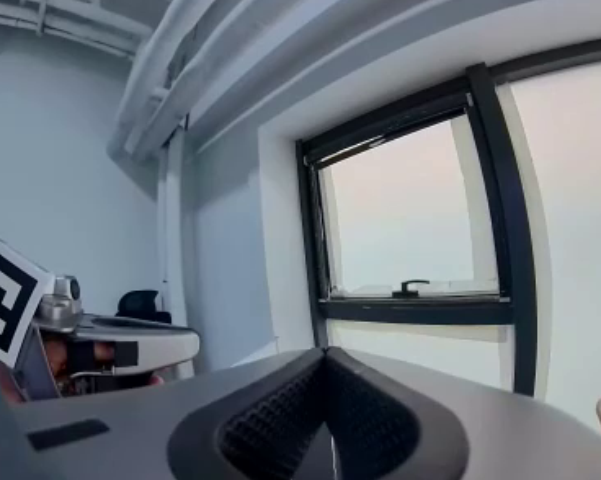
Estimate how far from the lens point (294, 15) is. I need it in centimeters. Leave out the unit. 72.1
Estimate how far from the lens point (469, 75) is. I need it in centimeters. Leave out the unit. 69.2
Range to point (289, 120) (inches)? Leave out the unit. 42.7
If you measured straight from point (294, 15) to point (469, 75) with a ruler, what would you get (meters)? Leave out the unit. 0.695
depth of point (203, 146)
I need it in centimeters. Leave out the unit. 160.4
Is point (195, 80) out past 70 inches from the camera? No
